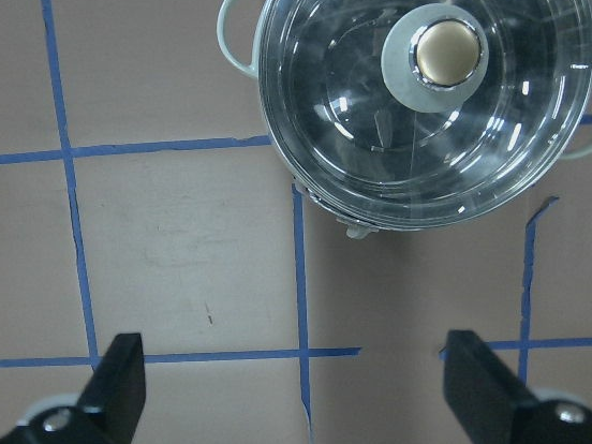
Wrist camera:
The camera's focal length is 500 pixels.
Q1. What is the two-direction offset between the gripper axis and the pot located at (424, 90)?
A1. I'd say 90 mm to the right and 87 mm up.

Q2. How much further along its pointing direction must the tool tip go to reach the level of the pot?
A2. About 183 mm along the axis.

